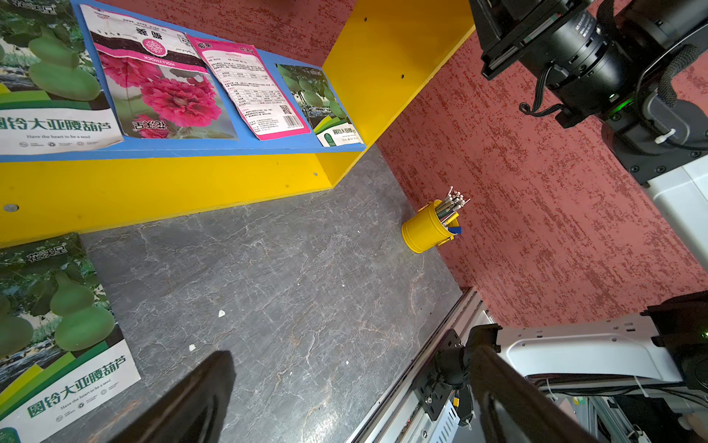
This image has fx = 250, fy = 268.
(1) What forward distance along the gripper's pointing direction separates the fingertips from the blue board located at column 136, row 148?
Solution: About 0.179 m along the axis.
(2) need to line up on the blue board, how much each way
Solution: 0.206 m left and 0.038 m up, then it's aligned.
